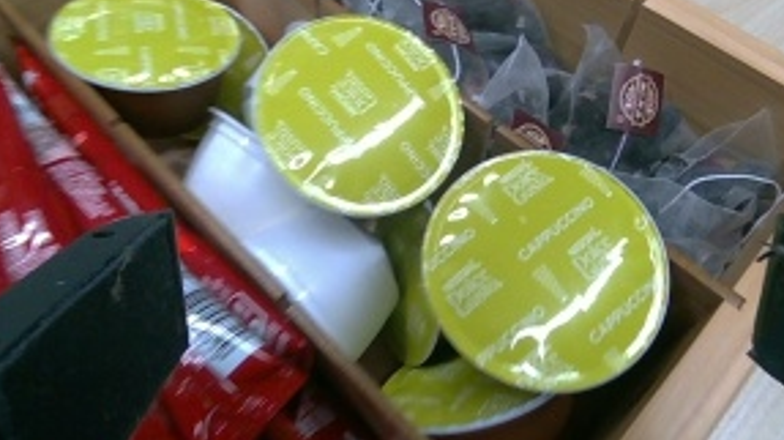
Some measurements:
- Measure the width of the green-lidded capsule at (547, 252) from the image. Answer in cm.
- 5.3 centimetres
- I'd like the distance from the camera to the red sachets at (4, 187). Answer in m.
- 0.134 metres
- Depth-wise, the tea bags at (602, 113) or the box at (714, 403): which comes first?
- the box
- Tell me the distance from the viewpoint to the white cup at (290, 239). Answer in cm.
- 15.9 centimetres
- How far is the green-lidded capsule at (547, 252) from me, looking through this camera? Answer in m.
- 0.128 metres
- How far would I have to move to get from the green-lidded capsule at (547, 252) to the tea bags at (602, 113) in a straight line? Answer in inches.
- 3.0 inches
